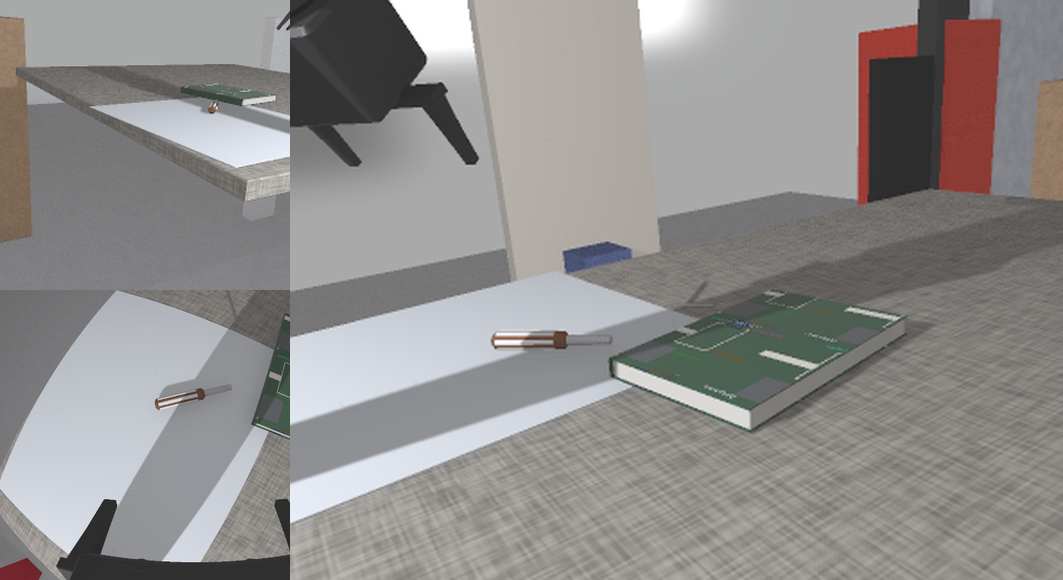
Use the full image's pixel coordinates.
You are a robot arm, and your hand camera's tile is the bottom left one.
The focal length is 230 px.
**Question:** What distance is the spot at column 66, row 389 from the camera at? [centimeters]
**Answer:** 35.2cm.

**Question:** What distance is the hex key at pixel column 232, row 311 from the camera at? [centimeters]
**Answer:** 30.9cm.

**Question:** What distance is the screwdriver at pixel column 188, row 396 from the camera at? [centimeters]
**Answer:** 28.6cm.

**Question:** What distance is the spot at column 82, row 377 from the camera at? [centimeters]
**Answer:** 34.8cm.

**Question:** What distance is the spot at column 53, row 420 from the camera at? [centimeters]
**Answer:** 34.7cm.

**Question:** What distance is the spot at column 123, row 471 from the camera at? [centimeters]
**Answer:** 30.6cm.

